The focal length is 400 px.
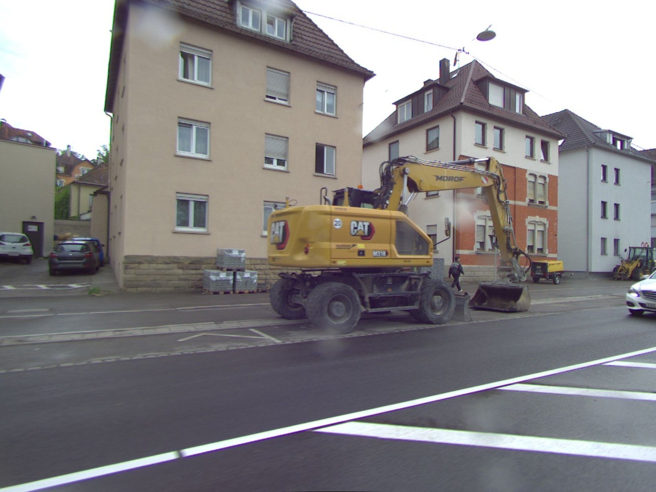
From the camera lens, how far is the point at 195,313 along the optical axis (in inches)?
384

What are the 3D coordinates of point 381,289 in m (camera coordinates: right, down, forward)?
(1.15, 0.90, 8.61)

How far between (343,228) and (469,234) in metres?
17.5

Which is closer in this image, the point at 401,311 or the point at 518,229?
the point at 401,311

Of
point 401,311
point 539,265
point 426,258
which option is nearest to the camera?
point 426,258

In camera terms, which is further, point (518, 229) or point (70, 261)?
point (518, 229)

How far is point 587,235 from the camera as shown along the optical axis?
31241 mm

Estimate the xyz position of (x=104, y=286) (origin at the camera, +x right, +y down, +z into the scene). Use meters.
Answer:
(-7.79, 1.37, 14.24)

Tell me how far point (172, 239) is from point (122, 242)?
1.66 m

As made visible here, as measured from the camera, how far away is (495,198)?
40.2ft

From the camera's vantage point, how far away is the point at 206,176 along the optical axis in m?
15.9

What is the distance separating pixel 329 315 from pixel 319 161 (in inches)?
576

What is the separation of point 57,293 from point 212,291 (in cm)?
473

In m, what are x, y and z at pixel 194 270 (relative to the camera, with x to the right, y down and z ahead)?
(-5.11, 0.90, 15.57)

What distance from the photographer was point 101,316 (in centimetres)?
923

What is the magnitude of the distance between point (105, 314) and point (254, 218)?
8177 millimetres

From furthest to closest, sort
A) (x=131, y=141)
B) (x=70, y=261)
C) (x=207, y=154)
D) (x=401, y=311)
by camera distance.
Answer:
(x=70, y=261), (x=207, y=154), (x=131, y=141), (x=401, y=311)

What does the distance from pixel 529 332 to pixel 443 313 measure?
6.99ft

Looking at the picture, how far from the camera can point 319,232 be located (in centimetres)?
788

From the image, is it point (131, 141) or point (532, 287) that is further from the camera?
point (532, 287)

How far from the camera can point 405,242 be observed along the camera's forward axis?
918 cm

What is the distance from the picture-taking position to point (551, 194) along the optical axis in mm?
28046

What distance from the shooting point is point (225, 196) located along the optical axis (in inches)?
640
